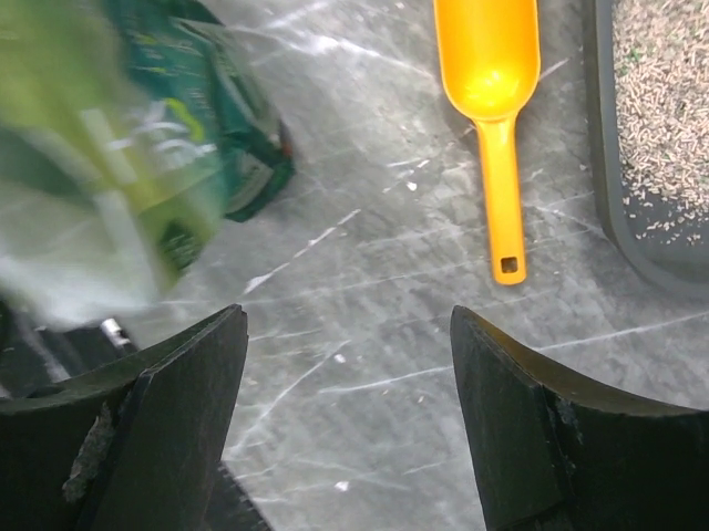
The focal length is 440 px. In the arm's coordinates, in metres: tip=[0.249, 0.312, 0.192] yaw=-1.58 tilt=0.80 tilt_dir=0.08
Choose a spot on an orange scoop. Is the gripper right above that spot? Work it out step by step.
Orange scoop: pixel (489, 38)
Spot straight below the gripper: (381, 269)
Gap right in the picture ≈ 0.071 m
Gap up in the picture ≈ 0.153 m
Picture right, in the arm's axes = (cos(yaw), sin(yaw)) = (cos(-1.58), sin(-1.58)) = (-0.009, -1.000)
Picture up, in the arm's axes = (-sin(yaw), cos(yaw)) = (1.000, -0.009)
Move = gap right × picture right + gap up × picture up = 0.071 × (-0.009, -1.000) + 0.153 × (1.000, -0.009) = (0.152, -0.072) m
Goal = tip + move = (0.249, 0.312) + (0.152, -0.072) = (0.401, 0.240) m
Distance to move = √(0.152² + (-0.072)²) = 0.168 m
Lined up (within 0.02 m)? 0.168 ≥ 0.02, so no
